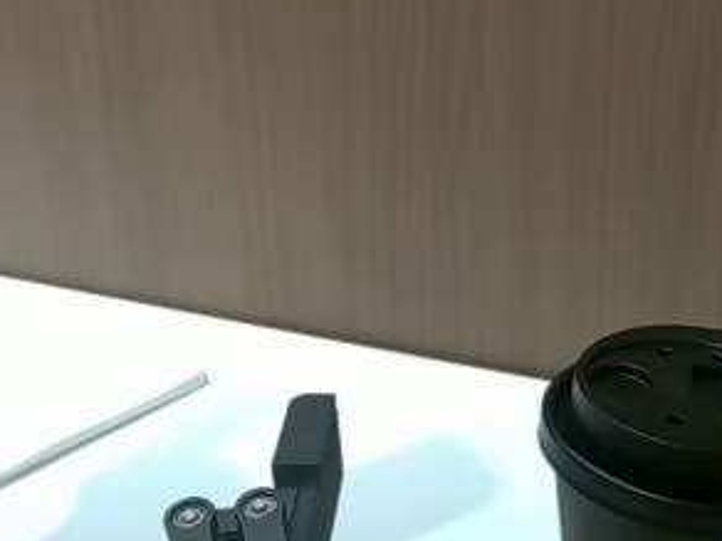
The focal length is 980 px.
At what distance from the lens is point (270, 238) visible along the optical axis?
530mm

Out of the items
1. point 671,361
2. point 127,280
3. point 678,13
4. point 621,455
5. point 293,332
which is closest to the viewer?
point 621,455

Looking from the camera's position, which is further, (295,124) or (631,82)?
(295,124)

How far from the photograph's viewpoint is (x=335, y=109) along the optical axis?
1.576 feet

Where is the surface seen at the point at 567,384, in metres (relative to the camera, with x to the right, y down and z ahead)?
(0.065, 0.035, 0.301)

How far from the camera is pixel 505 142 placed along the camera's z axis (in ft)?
1.474

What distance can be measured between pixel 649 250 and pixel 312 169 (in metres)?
0.174

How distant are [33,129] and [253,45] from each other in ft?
0.518

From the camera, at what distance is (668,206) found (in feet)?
1.405

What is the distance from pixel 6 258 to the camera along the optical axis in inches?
24.47

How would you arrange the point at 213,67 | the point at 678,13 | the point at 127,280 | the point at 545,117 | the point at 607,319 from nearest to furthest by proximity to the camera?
1. the point at 678,13
2. the point at 545,117
3. the point at 607,319
4. the point at 213,67
5. the point at 127,280

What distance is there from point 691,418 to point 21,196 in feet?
1.465

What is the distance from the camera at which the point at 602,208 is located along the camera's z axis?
0.443 meters

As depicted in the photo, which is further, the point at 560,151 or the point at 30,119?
the point at 30,119

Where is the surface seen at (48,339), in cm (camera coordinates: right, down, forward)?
(-16.8, 3.7, 55.4)

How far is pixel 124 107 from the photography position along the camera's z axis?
1.750 ft

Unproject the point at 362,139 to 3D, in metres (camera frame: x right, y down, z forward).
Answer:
(0.001, -0.065, 0.481)

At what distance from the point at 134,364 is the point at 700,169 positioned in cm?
30.4

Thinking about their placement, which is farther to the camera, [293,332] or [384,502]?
[293,332]

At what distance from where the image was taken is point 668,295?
1.465ft

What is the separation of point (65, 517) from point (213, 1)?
0.809 ft

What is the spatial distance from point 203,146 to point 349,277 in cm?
10.3

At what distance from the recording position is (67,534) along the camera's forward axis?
0.408 meters
